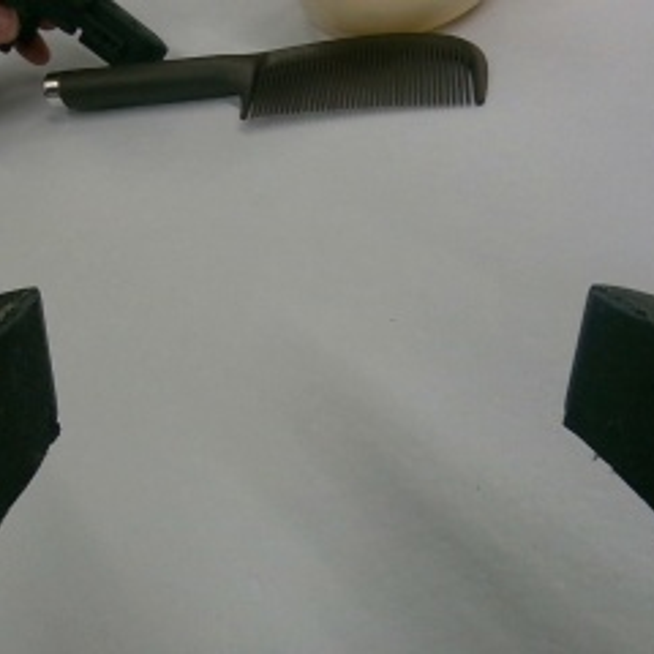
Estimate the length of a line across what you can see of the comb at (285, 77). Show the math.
Actual size: about 21.5 cm
Edge pixels: (45, 92), (485, 66)
Size in the image = sqrt((485 - 45)^2 + (92 - 66)^2) = 441 px
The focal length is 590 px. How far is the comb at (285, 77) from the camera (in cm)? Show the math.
Depth = focal length * actual size / size in the image = 590 * 21.5 / 441 = 28.8 cm
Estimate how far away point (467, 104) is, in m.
0.244
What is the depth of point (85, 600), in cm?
15.8
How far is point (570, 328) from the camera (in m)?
0.171
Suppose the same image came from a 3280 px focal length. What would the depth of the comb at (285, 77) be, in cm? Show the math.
Depth = focal length * actual size / size in the image = 3280 * 21.5 / 441 = 159.9 cm
